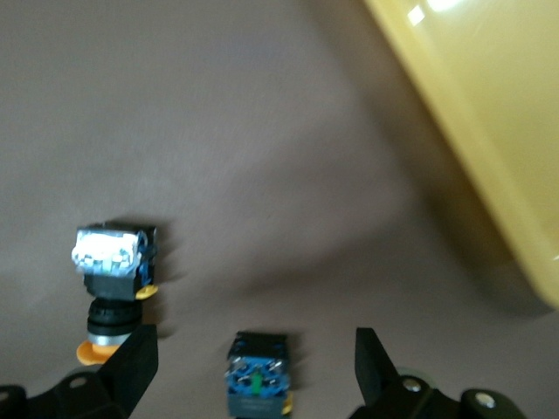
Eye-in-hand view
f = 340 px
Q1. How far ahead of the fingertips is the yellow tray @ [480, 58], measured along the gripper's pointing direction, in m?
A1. 0.040

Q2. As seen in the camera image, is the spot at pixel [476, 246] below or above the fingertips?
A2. above

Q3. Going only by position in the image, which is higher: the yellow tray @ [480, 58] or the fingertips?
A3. the yellow tray @ [480, 58]

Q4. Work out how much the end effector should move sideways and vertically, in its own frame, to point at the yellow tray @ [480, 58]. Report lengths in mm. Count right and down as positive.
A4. [+123, -141]

